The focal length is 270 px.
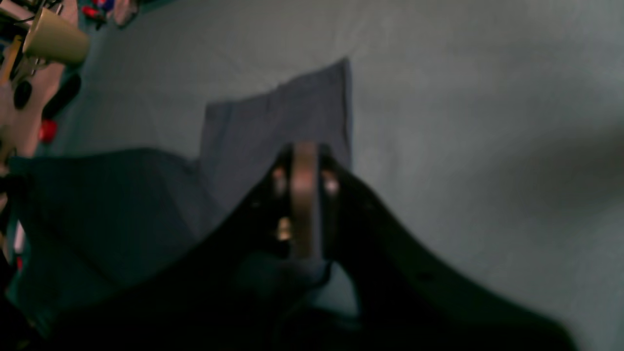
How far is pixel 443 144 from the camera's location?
17.3cm

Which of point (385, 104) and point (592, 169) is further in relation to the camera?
point (385, 104)

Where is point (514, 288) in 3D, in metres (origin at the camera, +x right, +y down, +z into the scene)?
(0.106, 0.059, 0.140)

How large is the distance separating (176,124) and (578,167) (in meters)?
0.355

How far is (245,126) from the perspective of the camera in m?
0.262

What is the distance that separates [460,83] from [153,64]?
389 millimetres

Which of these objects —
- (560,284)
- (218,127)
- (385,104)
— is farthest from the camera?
(218,127)

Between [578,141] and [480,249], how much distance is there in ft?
0.253

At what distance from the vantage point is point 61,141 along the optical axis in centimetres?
47.2

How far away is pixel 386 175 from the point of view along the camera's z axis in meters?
0.186

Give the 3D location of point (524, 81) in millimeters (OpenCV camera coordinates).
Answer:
(128, -57, 160)

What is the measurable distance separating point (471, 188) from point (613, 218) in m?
0.062

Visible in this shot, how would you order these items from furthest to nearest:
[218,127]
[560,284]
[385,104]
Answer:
[218,127] > [385,104] > [560,284]

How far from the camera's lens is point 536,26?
6.45 inches

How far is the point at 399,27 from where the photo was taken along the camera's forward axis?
8.17 inches

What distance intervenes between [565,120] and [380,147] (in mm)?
103

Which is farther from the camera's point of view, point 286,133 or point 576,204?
point 286,133

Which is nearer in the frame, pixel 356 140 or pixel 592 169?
pixel 592 169

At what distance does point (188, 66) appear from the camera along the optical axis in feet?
1.083

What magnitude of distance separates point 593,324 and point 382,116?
15.8 cm

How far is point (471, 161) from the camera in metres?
0.163

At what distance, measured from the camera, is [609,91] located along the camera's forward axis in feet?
0.459

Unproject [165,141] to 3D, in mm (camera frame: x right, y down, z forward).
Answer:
(-176, -41, 320)
